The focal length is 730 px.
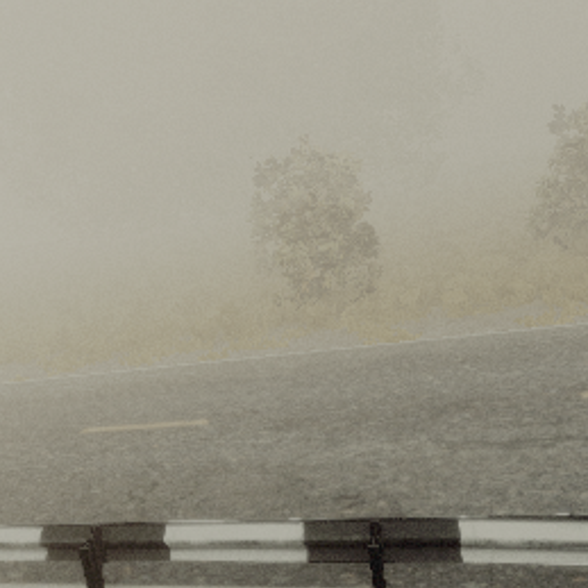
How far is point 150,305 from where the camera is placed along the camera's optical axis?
2025cm

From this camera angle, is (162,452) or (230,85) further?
(230,85)

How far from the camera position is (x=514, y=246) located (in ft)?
63.8

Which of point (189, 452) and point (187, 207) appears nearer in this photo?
point (189, 452)

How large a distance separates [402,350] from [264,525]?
687cm

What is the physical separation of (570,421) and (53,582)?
5.17m

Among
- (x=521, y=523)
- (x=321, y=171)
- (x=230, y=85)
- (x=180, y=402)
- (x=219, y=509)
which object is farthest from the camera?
(x=230, y=85)

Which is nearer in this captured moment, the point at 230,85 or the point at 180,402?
the point at 180,402

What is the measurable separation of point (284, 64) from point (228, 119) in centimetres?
505

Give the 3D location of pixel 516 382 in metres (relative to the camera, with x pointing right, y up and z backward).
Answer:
(2.47, -1.06, -9.06)

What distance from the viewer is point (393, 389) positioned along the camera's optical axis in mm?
9383

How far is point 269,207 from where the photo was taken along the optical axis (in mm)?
20770

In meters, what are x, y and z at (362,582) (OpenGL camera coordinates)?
(0.48, -2.10, -5.30)

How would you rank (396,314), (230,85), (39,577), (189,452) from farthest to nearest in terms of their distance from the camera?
(230,85) > (396,314) > (189,452) > (39,577)

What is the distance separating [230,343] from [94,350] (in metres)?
3.05

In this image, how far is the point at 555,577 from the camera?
204 inches
